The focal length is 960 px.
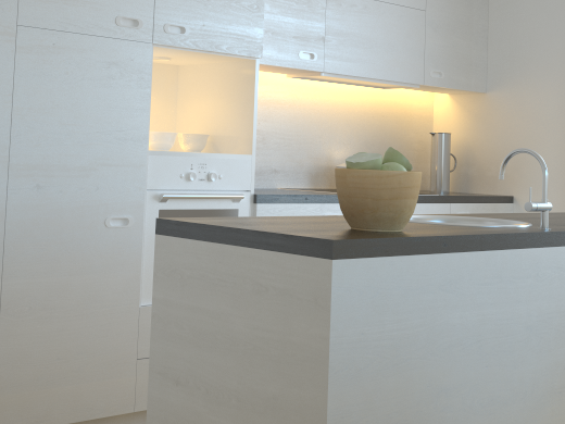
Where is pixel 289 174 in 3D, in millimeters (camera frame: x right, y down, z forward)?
(38, -203, 5195)

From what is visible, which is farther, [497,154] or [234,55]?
[497,154]

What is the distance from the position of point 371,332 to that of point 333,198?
254 cm

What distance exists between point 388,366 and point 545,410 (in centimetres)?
65

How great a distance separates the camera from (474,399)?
2.33 m

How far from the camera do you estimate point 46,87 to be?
137 inches

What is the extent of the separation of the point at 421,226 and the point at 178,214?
1673mm

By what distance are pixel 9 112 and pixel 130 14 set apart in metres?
0.65

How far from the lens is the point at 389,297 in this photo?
6.87ft

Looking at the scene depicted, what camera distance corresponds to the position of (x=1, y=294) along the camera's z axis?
343cm

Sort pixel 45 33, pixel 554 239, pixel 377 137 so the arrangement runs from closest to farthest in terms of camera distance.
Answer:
pixel 554 239 < pixel 45 33 < pixel 377 137

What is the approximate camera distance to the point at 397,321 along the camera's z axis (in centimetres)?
211

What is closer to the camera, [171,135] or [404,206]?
[404,206]

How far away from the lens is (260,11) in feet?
13.7

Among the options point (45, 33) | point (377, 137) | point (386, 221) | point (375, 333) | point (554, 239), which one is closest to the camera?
point (375, 333)

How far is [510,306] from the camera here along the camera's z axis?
2.41 metres

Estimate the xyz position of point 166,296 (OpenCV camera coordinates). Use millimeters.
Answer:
(-280, 201, 2360)

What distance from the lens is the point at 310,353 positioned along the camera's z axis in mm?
2012

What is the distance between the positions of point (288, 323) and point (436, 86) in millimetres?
3578

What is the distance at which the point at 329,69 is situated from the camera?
15.7 ft

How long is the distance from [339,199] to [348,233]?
14 centimetres

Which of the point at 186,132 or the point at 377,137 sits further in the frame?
the point at 377,137

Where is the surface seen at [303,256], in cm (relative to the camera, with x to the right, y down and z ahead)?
(4, 9, 202)
